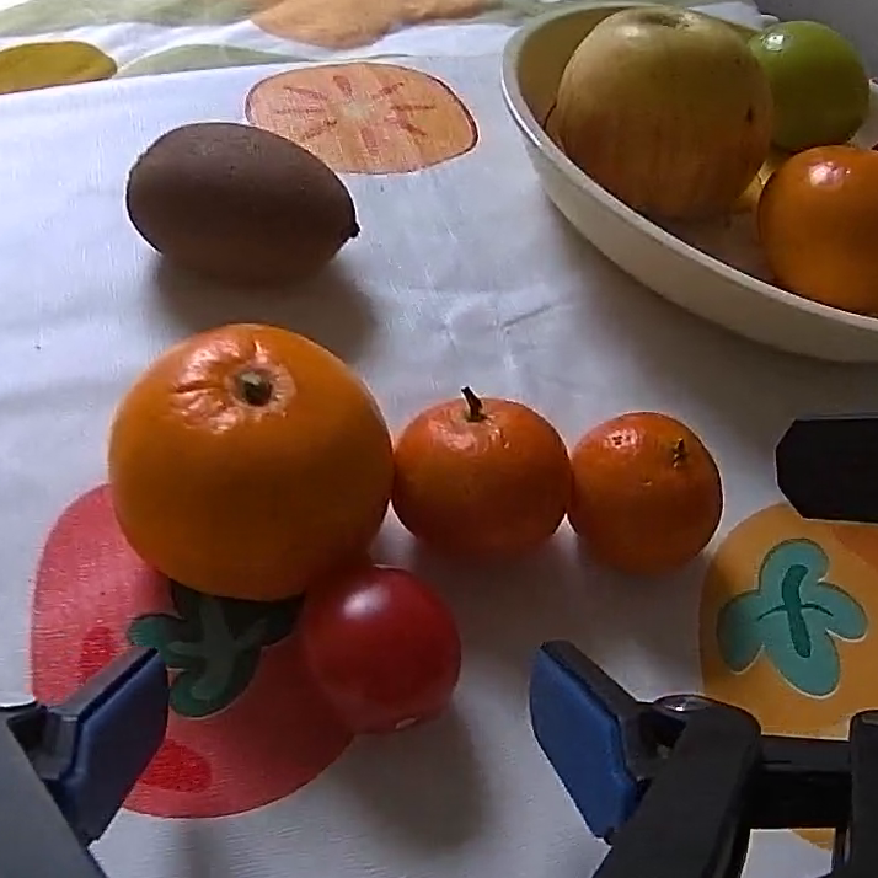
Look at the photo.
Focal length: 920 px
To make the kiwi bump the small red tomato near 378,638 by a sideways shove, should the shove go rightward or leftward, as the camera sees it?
rightward
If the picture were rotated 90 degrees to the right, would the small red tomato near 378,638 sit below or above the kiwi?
below
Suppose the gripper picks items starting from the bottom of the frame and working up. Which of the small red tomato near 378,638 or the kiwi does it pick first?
the small red tomato
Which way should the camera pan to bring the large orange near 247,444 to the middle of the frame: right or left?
left
